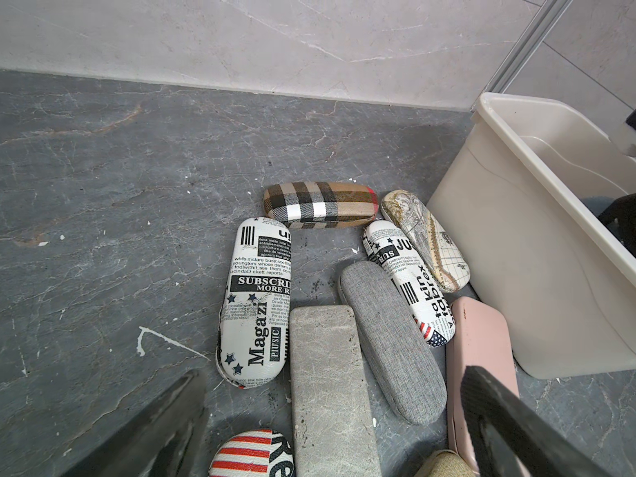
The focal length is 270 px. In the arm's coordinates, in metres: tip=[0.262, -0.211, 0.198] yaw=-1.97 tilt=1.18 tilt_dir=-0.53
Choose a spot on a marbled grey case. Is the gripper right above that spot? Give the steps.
Marbled grey case: pixel (328, 394)
Going straight down, the gripper lands at: (278, 437)
Error right in the picture ≈ 0.038 m
Error up in the picture ≈ 0.029 m
Picture right, in the arm's axes = (cos(yaw), sin(yaw)) = (cos(-1.97), sin(-1.97)) = (-0.389, -0.921)
Picture up, in the arm's axes = (-sin(yaw), cos(yaw)) = (0.921, -0.389)
Move = error right · picture right + error up · picture up = 0.038 · (-0.389, -0.921) + 0.029 · (0.921, -0.389) = (0.012, -0.046) m
Target = tip + move = (0.262, -0.211) + (0.012, -0.046) = (0.274, -0.257) m
Distance to move = √(0.012² + (-0.046)²) = 0.048 m
Lined up (within 0.02 m)? 0.048 ≥ 0.02, so no
